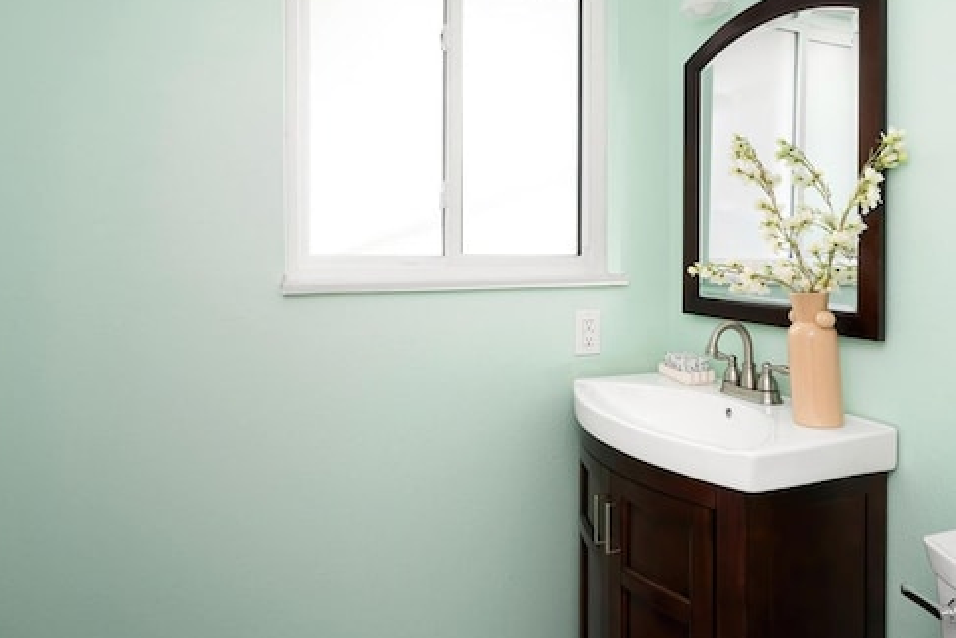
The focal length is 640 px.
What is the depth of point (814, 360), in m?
1.287
